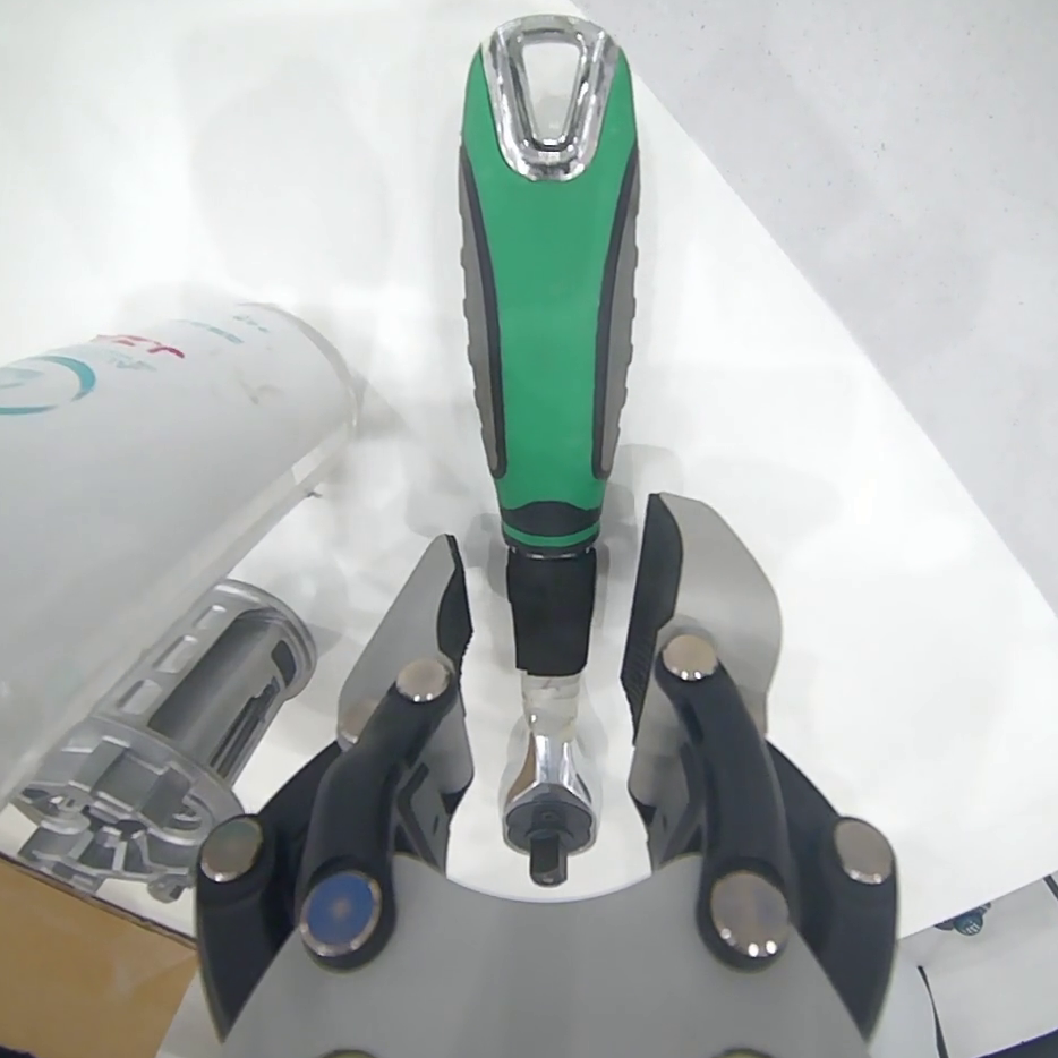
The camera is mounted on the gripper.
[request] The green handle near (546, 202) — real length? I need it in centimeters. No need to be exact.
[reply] 9 cm.
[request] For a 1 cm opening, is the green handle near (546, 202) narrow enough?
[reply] No.
